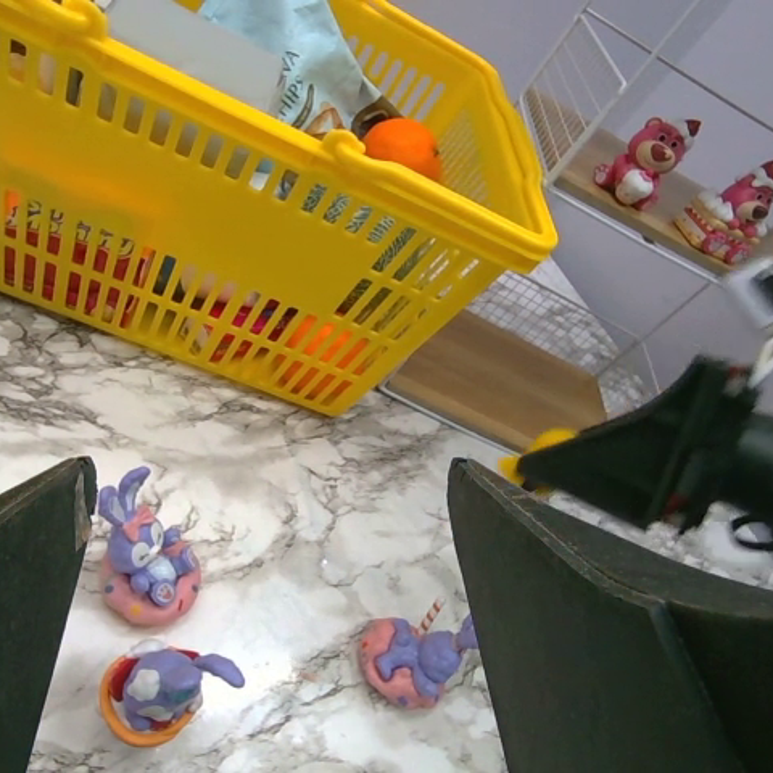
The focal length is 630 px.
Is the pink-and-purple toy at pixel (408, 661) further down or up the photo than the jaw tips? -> down
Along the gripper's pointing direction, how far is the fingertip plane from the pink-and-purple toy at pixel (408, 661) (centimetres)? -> 4.7 cm
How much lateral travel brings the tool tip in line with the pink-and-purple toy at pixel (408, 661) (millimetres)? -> 79 mm right
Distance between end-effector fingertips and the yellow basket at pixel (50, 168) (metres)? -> 0.315 m
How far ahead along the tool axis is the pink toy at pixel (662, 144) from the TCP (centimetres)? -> 33.5 cm
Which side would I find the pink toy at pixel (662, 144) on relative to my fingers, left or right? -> right
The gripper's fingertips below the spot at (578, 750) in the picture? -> no
